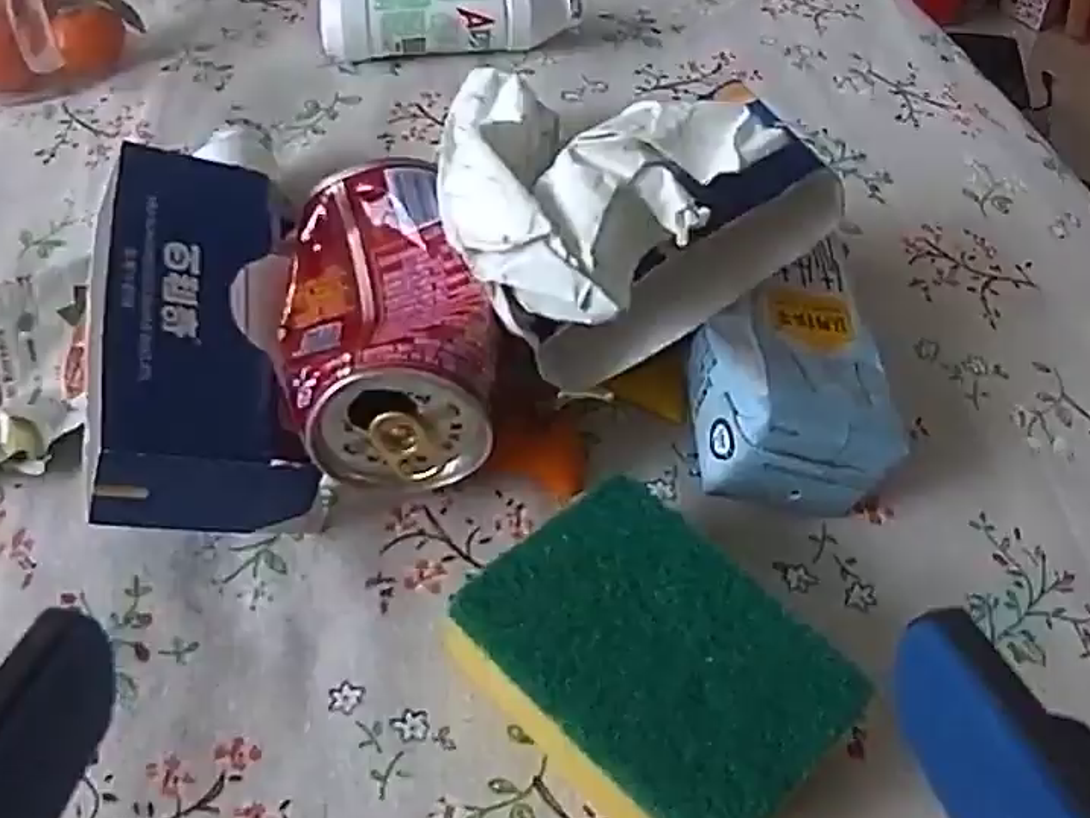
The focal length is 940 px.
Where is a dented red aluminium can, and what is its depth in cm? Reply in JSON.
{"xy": [386, 324], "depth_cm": 24.6}
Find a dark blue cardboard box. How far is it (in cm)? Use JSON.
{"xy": [193, 447], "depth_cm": 22.3}
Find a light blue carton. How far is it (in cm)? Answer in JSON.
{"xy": [792, 412], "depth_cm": 22.9}
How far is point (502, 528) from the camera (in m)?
0.256
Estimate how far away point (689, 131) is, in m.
0.216
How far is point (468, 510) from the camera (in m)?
0.260
